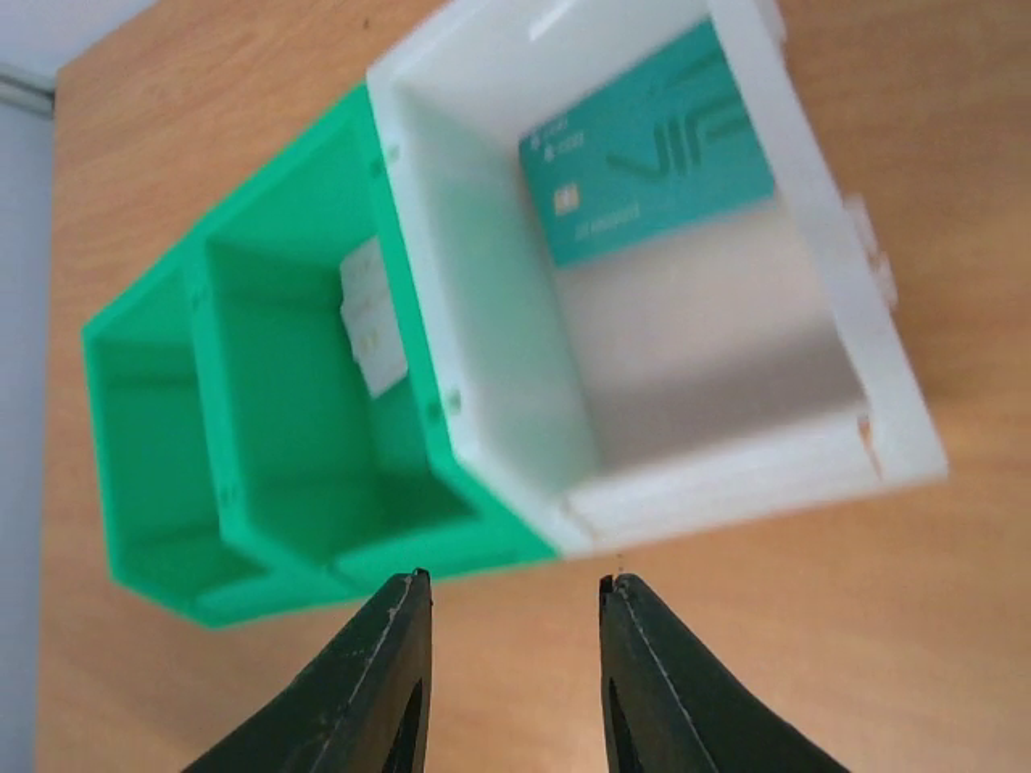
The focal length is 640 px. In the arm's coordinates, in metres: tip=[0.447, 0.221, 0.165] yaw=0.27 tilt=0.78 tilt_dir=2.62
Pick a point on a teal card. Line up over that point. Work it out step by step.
Teal card: pixel (656, 153)
Where the gripper would land: (738, 518)
Gap right in the image ≈ -0.031 m
Gap up in the image ≈ 0.127 m
Image right, in the arm's axes = (cos(yaw), sin(yaw)) = (cos(0.27), sin(0.27)) = (0.964, 0.267)
Image up, in the arm's axes = (-sin(yaw), cos(yaw)) = (-0.267, 0.964)
Move = gap right × image right + gap up × image up = -0.031 × (0.964, 0.267) + 0.127 × (-0.267, 0.964) = (-0.064, 0.114) m
New position = tip + move = (0.447, 0.221) + (-0.064, 0.114) = (0.383, 0.335) m
Distance to move = √((-0.064)² + 0.114²) = 0.131 m
Lined up to begin with (within 0.02 m)? 0.131 ≥ 0.02, so no
